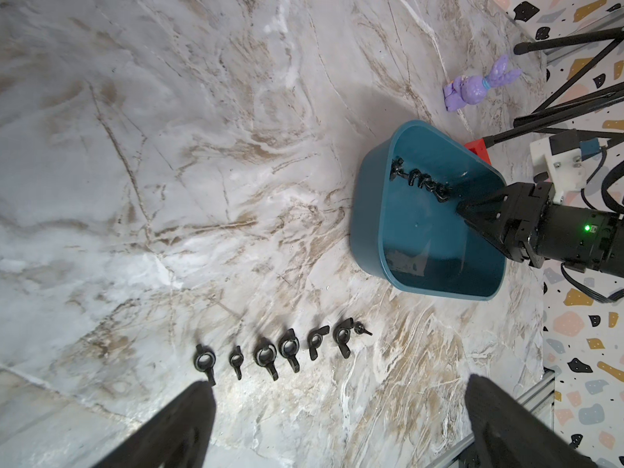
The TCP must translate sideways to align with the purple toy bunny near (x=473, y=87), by 17.7 centimeters right.
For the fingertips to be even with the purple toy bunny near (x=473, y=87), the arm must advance 33.8 centimeters.
